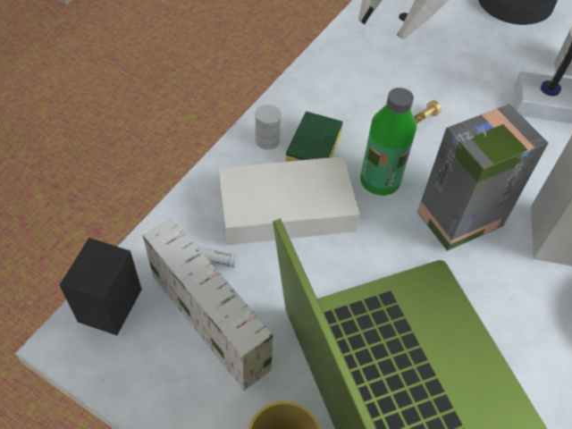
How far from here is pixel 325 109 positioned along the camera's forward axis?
94.7 cm

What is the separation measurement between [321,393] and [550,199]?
1.190 feet

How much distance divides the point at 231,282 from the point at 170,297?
0.246ft

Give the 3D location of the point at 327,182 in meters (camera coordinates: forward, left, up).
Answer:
(0.815, -0.053, 0.040)

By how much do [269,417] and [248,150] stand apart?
40.2 centimetres

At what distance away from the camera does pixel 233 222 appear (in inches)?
30.43

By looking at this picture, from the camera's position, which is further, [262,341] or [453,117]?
[453,117]

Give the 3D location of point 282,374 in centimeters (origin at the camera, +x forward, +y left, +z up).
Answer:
(70.4, 0.3, -17.5)

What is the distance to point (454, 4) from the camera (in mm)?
1107

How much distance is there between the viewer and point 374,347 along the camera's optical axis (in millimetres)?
713

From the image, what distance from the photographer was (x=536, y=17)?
106.8 centimetres

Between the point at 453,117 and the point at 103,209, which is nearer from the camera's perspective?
the point at 453,117

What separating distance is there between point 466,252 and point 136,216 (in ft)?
3.66

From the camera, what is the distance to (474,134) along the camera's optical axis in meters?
0.71

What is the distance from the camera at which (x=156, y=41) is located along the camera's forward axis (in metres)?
2.16

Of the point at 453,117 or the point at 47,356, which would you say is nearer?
the point at 47,356

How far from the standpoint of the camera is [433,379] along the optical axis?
0.69 metres
